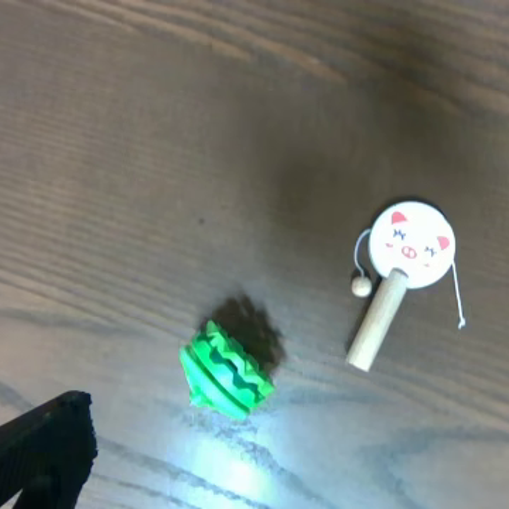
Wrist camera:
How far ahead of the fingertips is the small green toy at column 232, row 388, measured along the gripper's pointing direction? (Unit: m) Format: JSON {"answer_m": 0.103}
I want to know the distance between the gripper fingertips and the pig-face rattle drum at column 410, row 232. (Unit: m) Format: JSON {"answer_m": 0.190}
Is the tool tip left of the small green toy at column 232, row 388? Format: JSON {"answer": false}
